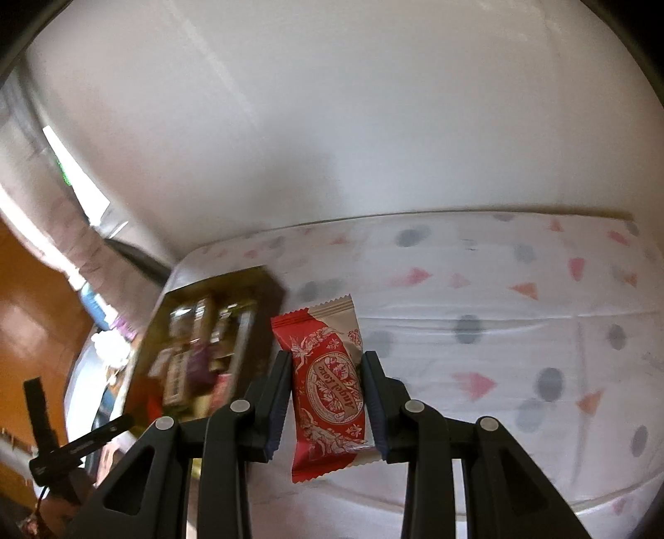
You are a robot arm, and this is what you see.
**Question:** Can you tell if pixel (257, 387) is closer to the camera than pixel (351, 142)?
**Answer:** yes

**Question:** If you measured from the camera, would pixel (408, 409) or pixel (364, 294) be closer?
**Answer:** The closer one is pixel (408, 409).

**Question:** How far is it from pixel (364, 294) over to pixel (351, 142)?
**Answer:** Straight line: 197 millimetres.

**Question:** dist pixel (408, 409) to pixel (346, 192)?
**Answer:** 343 millimetres

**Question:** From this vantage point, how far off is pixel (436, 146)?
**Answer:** I'd estimate 257 millimetres.

